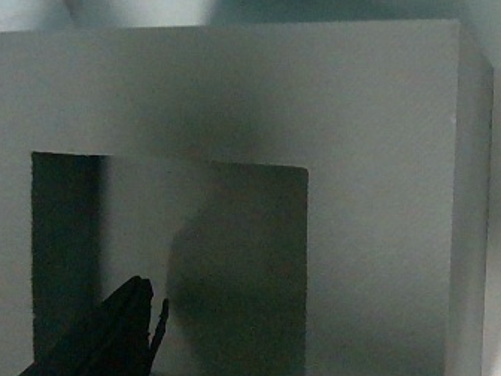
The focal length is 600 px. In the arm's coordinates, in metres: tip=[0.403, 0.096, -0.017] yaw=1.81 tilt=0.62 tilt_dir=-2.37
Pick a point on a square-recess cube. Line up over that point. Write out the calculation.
Square-recess cube: at (364, 143)
Where the gripper would land: (366, 282)
Error right in the image ~ 0.004 m
Error up in the image ~ 0.023 m
Image right, in the arm's axes = (cos(yaw), sin(yaw)) = (cos(1.81), sin(1.81)) = (-0.237, 0.972)
Image up, in the arm's axes = (-sin(yaw), cos(yaw)) = (-0.972, -0.237)
Move = error right * image right + error up * image up = 0.004 * (-0.237, 0.972) + 0.023 * (-0.972, -0.237) = (-0.023, -0.002) m
Goal = tip + move = (0.403, 0.096) + (-0.023, -0.002) = (0.380, 0.094) m
Distance to move = sqrt((-0.023)**2 + (-0.002)**2) = 0.023 m
Lined up to begin with (within 0.02 m)? 0.023 >= 0.02, so no
